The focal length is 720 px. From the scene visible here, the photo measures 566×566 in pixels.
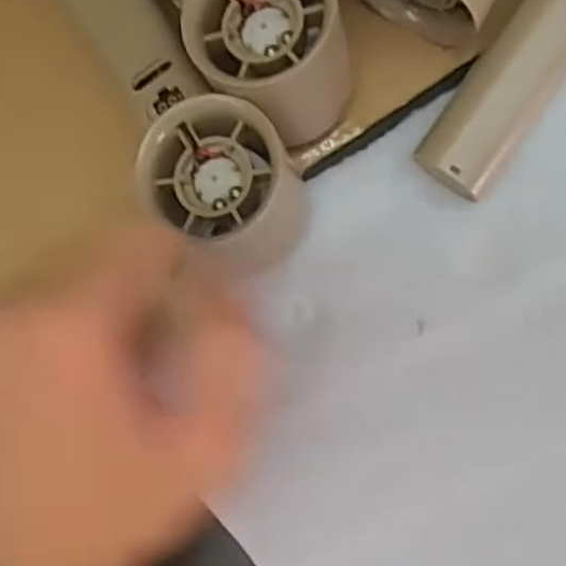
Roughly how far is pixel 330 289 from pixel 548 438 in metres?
0.11

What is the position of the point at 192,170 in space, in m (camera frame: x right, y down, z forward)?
(-0.035, -0.042, 0.283)

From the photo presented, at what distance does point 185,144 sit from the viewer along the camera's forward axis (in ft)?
0.93

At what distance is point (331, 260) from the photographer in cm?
31.6

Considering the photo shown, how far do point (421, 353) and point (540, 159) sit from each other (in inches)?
3.70

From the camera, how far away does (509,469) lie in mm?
302

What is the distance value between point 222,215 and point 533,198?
13.0 centimetres

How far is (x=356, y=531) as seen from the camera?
31.0cm

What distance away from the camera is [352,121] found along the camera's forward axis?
0.33m

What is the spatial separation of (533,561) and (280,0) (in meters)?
0.25

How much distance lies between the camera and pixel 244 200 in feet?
0.90

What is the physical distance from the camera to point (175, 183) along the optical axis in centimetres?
28.1

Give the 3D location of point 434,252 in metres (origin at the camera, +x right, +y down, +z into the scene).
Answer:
(0.065, -0.012, 0.310)

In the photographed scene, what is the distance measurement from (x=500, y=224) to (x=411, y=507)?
0.423 ft

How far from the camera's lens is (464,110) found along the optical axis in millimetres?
292

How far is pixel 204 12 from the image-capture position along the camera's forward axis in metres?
0.28

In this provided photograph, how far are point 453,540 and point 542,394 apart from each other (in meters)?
0.07

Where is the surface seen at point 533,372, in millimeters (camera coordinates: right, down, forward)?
(107, 39, 303)
